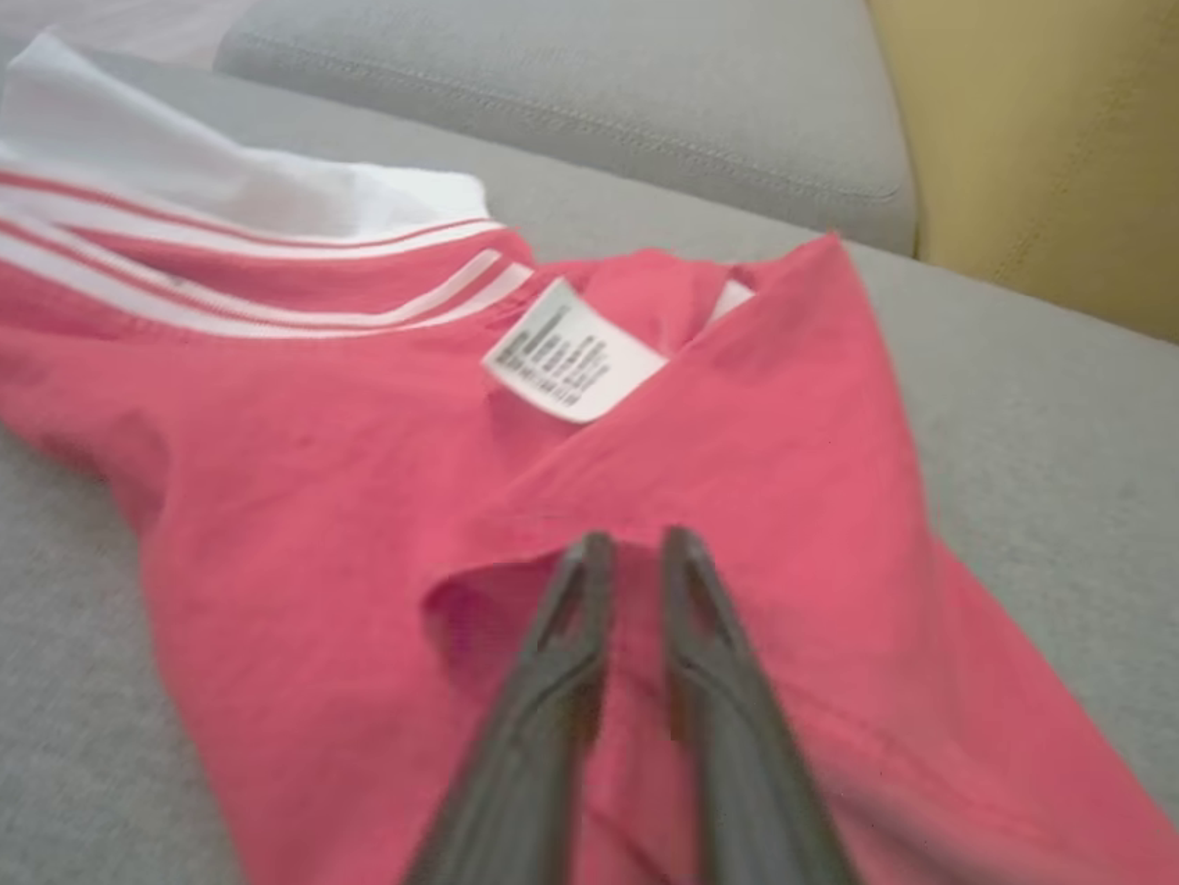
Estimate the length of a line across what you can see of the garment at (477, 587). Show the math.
Real size ≈ 14.8 cm
Opposite edges: (201, 756), (879, 342)
Size in the image = √((879 − 201)² + (756 − 342)²) = 794 px
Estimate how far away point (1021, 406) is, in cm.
24.3
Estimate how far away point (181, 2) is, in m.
1.387
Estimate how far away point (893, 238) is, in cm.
50.9
